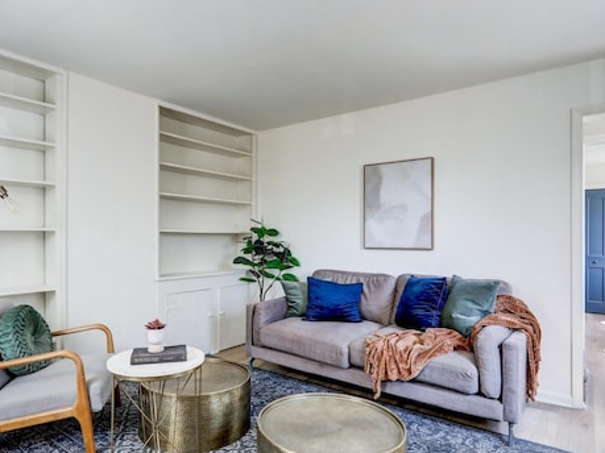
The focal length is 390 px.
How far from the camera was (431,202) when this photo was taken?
3.59 meters

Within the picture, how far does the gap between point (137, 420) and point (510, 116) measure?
3536mm

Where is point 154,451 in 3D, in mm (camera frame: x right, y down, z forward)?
(-826, 1256, 2080)

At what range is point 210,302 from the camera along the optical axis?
3.98 meters

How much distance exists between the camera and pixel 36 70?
2.82m

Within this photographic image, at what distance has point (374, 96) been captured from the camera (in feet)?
11.9

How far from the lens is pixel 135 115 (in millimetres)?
3396

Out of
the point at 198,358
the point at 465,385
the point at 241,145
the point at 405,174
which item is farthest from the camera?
the point at 241,145

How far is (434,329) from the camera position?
2861 millimetres

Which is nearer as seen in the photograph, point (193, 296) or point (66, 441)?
point (66, 441)

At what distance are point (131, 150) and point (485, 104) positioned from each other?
3014 mm

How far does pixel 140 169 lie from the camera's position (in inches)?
135

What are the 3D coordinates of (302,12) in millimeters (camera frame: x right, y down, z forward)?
(-9, -1200, 2256)

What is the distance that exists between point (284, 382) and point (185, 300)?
4.13 feet

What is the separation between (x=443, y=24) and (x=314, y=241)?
7.85 feet

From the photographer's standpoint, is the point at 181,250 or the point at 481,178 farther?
the point at 181,250

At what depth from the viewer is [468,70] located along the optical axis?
10.2ft

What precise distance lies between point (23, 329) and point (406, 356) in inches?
92.7

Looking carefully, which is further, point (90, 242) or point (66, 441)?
point (90, 242)

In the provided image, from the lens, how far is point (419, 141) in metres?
3.69

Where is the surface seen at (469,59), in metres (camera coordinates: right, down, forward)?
(1.17, -1.17, 2.93)

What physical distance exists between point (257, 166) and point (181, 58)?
6.65 ft

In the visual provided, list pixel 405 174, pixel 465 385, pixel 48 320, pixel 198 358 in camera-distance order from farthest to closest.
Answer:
pixel 405 174
pixel 48 320
pixel 465 385
pixel 198 358
